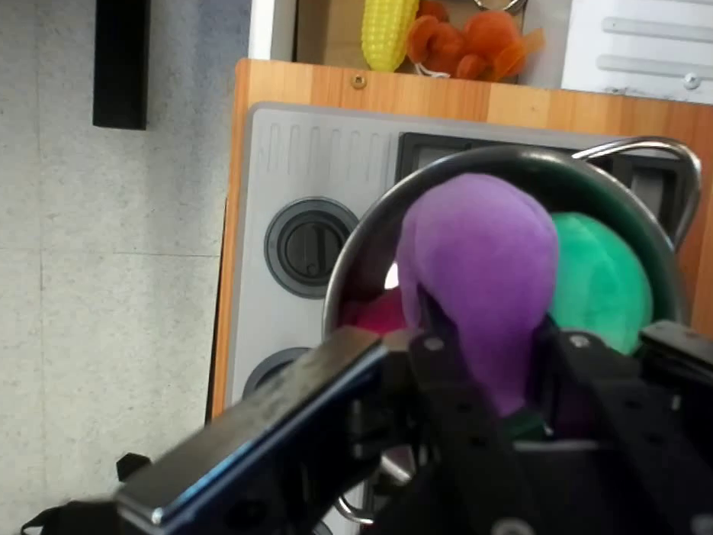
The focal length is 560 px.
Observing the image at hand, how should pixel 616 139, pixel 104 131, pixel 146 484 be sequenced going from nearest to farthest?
pixel 146 484, pixel 616 139, pixel 104 131

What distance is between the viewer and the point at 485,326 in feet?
0.47

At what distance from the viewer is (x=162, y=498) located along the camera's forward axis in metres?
0.08

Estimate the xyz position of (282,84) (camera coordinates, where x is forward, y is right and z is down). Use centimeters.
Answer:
(27.8, -3.6, -9.0)

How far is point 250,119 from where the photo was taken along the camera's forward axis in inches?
10.79

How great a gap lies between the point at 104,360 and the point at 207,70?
0.46m

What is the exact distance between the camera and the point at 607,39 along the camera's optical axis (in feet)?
0.87

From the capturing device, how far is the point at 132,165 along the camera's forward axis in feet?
2.77

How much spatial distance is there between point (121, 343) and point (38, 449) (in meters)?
0.21

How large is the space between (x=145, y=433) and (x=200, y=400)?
101mm

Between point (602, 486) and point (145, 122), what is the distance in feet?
2.83

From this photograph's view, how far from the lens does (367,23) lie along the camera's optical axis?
342mm

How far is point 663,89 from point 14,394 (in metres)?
0.96

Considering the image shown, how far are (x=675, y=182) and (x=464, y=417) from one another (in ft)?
0.71

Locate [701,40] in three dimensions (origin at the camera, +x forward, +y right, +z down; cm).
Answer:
(26.1, 16.7, -11.0)

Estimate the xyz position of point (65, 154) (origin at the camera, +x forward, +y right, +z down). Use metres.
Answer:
(0.851, -0.425, -0.165)

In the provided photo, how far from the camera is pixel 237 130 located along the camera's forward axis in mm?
281

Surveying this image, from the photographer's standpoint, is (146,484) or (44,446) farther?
(44,446)

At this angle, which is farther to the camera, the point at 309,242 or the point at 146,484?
the point at 309,242

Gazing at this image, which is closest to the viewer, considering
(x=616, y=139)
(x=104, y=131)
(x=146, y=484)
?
(x=146, y=484)

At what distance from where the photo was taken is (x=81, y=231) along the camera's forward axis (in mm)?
860

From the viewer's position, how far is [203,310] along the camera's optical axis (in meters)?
0.86

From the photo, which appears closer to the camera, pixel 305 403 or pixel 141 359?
pixel 305 403
